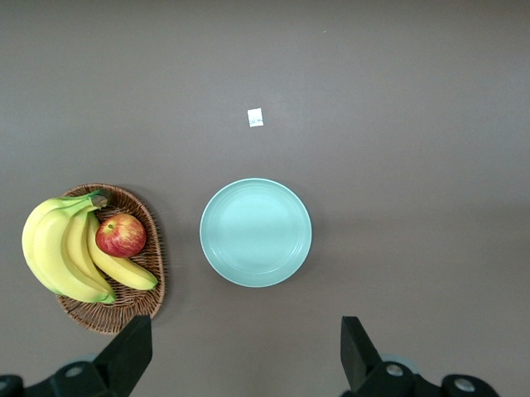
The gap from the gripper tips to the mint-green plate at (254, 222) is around 16.6in.
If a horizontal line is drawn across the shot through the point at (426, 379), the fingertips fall above it.
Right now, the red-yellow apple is 16.7in from the gripper tips.
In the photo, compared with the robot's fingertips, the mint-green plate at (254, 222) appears higher.
